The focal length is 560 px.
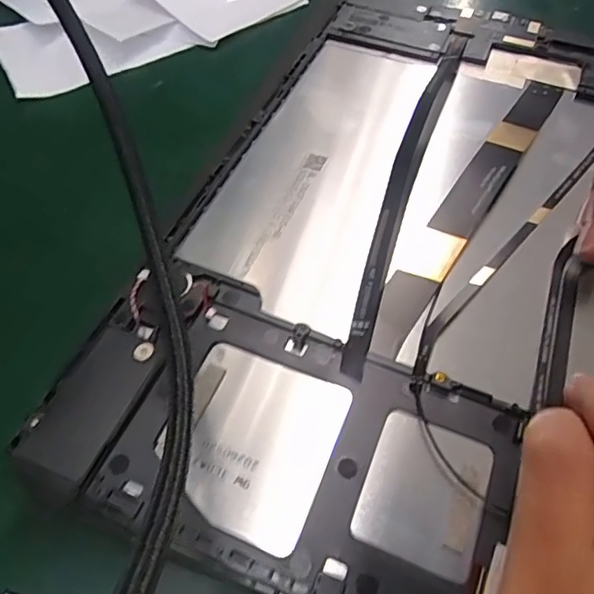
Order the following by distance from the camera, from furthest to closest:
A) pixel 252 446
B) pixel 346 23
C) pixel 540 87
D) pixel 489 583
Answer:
pixel 346 23 > pixel 540 87 > pixel 252 446 > pixel 489 583

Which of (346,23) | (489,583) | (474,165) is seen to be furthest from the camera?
(346,23)

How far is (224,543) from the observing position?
0.454ft

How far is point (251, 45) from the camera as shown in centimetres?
28.0

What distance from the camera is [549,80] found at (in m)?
0.215

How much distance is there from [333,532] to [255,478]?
0.023 meters

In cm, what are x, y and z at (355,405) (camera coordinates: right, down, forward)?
(1.6, 2.8, 15.4)

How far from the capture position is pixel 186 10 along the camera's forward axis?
0.285m

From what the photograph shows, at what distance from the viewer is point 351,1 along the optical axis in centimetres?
24.8

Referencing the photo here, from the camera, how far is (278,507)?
5.61 inches

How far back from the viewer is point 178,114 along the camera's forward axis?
0.254 meters

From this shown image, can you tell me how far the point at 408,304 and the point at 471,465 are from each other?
46 millimetres

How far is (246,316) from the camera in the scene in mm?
168

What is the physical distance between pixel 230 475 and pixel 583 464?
8.1 cm

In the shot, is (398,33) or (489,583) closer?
(489,583)

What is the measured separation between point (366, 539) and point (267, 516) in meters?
0.023

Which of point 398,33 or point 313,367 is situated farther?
point 398,33

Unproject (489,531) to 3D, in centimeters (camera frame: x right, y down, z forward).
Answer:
(4.5, 5.3, 13.6)

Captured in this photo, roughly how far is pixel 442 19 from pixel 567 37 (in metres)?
0.056

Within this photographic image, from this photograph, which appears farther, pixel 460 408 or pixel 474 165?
pixel 474 165

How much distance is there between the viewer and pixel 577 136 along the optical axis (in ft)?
0.657

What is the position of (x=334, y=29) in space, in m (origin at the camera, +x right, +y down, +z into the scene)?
(0.017, -0.120, 0.236)

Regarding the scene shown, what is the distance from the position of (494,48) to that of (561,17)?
9.7cm
